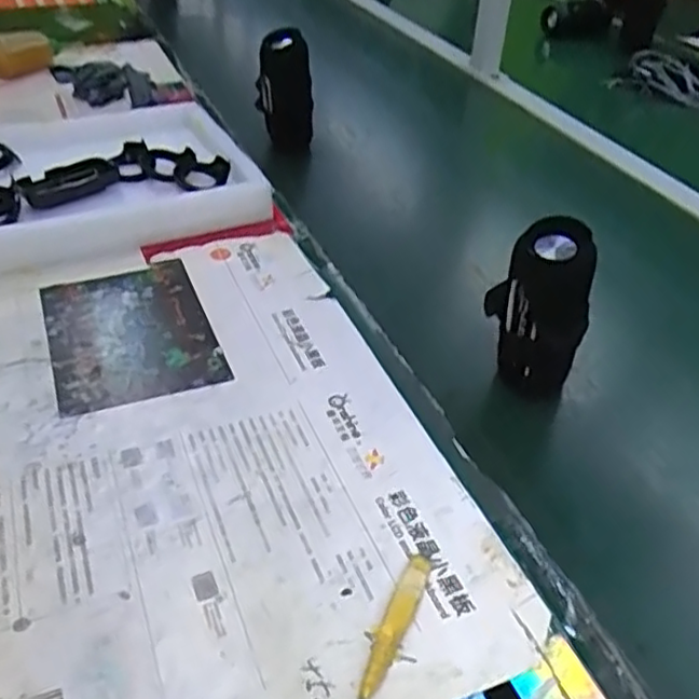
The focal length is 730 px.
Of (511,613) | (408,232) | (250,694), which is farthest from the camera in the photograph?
(408,232)

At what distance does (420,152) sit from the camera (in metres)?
1.216

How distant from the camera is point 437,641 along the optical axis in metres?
0.455

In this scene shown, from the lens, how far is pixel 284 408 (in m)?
0.610

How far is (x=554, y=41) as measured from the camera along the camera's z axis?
5.504ft

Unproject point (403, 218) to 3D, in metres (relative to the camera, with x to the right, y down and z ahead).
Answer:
(0.095, -0.228, 1.275)

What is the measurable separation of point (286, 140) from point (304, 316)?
0.477m

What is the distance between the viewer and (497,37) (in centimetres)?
135.8

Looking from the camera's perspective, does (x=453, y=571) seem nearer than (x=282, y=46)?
Yes

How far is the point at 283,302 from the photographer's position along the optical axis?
2.415ft

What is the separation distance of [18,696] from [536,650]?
1.005 feet

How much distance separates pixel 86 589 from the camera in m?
0.470

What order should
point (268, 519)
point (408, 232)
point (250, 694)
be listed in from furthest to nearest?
point (408, 232), point (268, 519), point (250, 694)

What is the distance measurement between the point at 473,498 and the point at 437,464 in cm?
4.1

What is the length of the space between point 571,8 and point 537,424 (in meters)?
1.304

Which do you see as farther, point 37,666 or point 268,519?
point 268,519

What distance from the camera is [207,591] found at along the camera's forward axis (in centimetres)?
47.7

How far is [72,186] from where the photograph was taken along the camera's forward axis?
2.784 ft

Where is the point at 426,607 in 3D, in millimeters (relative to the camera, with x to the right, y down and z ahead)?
(50, 166, 472)

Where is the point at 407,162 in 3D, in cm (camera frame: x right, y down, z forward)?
(9.4, -30.4, 119.3)

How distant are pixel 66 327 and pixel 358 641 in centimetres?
41.8

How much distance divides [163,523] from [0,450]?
0.151 meters

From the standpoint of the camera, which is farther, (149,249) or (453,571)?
(149,249)
